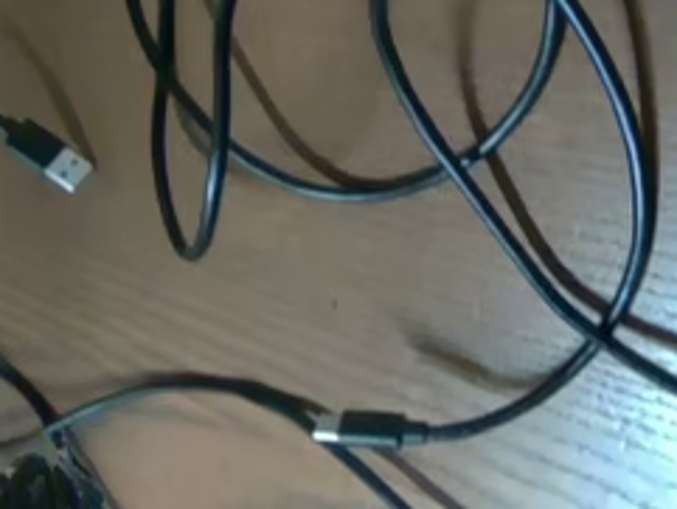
Taking depth into account, what's the distance between the point at (7, 37) and the point at (366, 333)? No need to be exact.
8 in.
Can you tell me which is farther away, the USB plug at (57, 158) or the point at (490, 18)?
The USB plug at (57, 158).
Estimate depth: the point at (366, 333). No need to be exact.
12 in.
I want to know how far the point at (434, 198) is from the camera. No need to be exact.
10 in.
For this image, is the point at (57, 378) less than 40 in away from the camera?
Yes.
Compute the depth of the point at (644, 209) in camera coordinates. No need to be exact.
9 in.
Estimate the extra distance from the camera to the point at (7, 37) compared with the point at (425, 403). No need to be exact.
4 in.
